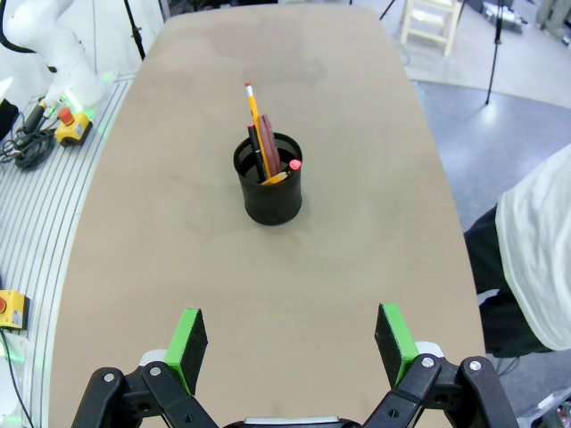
estimated 3D distance, the spot at pixel <416, 386> to the cup seen at <273, 201>	330 millimeters
sensor-to-spot at pixel <61, 407> distance	321 millimeters
far object the cup seen at <273, 201> vs the spot at pixel <535, 143>	The spot at pixel <535, 143>
the spot at pixel <539, 308> depth from viewpoint	438 millimeters
